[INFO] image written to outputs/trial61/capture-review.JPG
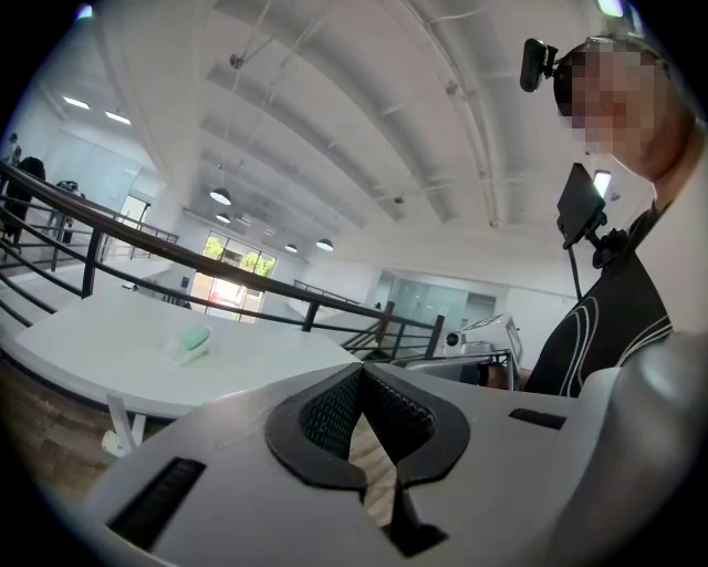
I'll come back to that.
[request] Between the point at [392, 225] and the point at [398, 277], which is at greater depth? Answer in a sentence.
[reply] The point at [398, 277] is farther.
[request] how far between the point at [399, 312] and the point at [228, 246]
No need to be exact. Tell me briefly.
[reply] Just about 24 feet.
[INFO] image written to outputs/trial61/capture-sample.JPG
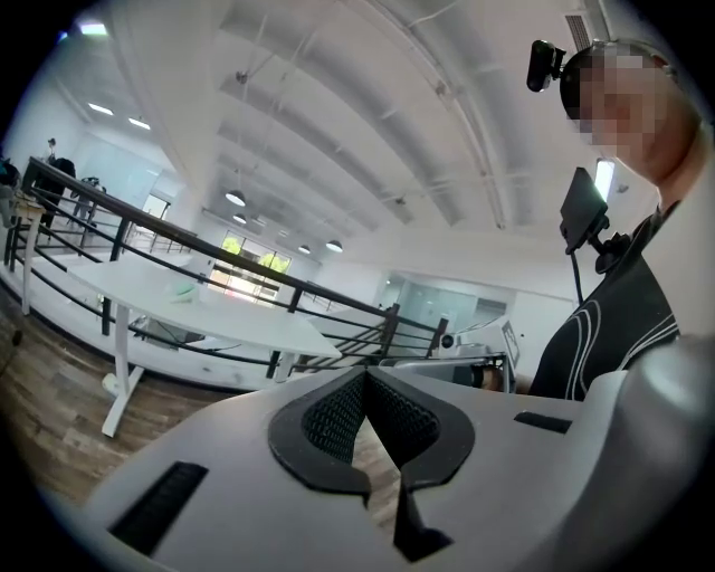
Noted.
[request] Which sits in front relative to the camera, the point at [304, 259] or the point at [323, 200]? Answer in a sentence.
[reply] The nearer one is the point at [323, 200].
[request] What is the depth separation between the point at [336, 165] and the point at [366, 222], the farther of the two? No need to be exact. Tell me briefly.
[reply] Just about 7 feet.
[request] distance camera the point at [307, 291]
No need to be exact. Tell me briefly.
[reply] Looks like 5 feet.
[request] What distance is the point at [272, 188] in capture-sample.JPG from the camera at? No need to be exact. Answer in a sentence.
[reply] It's about 16 feet away.
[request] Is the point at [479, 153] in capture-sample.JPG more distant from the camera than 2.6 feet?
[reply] Yes.
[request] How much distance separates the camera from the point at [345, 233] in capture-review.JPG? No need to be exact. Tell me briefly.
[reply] Roughly 21 feet from the viewpoint.
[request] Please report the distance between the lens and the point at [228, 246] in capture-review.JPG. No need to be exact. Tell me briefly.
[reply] Looks like 18 feet.
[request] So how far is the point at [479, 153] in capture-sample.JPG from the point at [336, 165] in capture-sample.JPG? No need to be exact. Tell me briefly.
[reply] Best guess: 10 feet.
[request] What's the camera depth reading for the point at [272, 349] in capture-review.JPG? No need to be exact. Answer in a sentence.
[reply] It's 2 feet away.
